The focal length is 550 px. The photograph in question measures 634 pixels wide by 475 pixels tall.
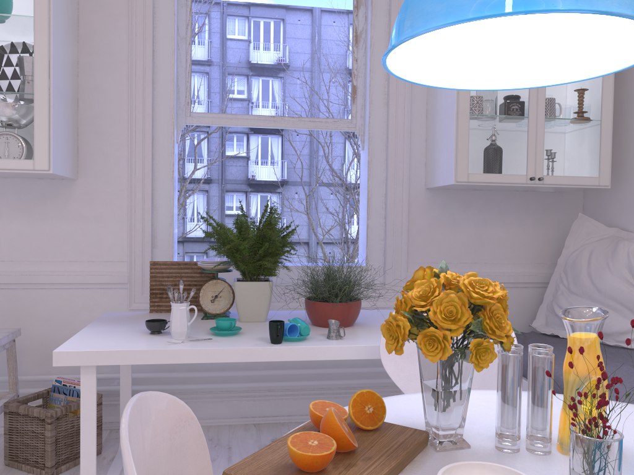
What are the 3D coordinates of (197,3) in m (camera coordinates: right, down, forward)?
(-0.64, -1.25, 2.92)

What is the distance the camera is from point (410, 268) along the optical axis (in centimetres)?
299

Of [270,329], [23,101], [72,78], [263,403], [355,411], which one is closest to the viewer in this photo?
[355,411]

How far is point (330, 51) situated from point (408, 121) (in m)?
0.59

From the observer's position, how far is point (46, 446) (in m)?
2.20

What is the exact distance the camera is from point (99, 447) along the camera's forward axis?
7.97 ft

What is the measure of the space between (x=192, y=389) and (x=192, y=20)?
6.39ft

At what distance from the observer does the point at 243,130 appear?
6.13 m

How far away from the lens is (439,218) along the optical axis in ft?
9.87

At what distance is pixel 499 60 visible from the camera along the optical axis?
144 cm

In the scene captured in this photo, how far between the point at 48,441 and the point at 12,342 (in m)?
0.53

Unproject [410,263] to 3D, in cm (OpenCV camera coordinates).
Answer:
(51, 14, 299)

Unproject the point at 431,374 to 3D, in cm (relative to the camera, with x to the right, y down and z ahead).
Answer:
(22, 26, 104)

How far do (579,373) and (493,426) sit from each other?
0.23 meters

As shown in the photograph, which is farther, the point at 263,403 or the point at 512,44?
the point at 263,403

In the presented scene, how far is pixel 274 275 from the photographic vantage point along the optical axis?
2.38 meters

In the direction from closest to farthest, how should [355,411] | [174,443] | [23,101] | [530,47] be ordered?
[174,443], [355,411], [530,47], [23,101]

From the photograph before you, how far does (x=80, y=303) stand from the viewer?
9.00 ft

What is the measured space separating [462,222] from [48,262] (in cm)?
216

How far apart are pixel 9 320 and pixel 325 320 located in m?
1.62

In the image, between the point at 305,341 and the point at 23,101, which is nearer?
the point at 305,341

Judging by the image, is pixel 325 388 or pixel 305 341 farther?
pixel 325 388

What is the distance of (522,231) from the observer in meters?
3.09
